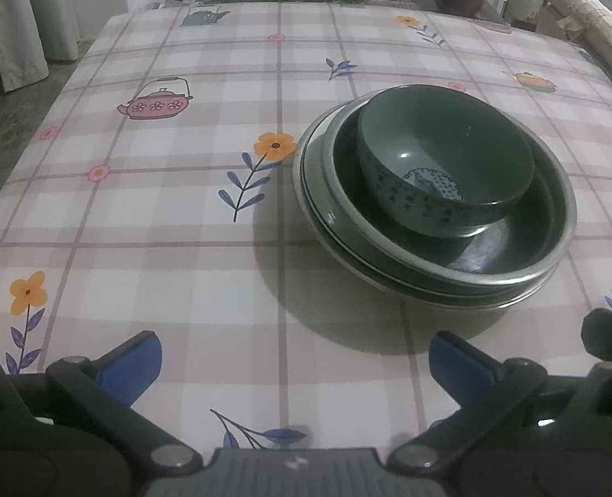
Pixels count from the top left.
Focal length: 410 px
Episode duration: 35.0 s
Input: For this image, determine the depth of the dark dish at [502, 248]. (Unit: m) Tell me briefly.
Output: Its depth is about 0.263 m.
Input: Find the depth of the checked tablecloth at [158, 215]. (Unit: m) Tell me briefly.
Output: Maybe 0.284 m.
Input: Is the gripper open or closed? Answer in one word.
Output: Open
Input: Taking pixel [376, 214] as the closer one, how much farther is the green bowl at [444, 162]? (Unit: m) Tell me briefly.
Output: The green bowl at [444, 162] is farther by 0.045 m.
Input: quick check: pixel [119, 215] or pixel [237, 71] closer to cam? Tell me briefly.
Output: Pixel [119, 215] is in front.
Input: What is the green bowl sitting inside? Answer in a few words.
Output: a metal bowl
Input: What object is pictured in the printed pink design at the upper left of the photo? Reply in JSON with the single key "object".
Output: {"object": "teapot"}
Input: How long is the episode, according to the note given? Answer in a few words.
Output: 35.0 s
